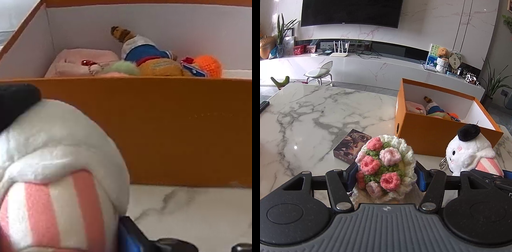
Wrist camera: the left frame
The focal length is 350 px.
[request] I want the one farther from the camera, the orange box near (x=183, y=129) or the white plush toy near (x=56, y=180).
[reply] The orange box is deeper.
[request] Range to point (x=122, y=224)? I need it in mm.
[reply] The depth is 126mm.
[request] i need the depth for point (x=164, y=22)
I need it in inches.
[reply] Looks like 17.5in.
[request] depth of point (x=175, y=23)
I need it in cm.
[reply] It's 44.3cm away.
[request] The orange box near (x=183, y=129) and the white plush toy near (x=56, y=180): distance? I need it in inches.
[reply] 7.2in
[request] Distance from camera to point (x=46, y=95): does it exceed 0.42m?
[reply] no
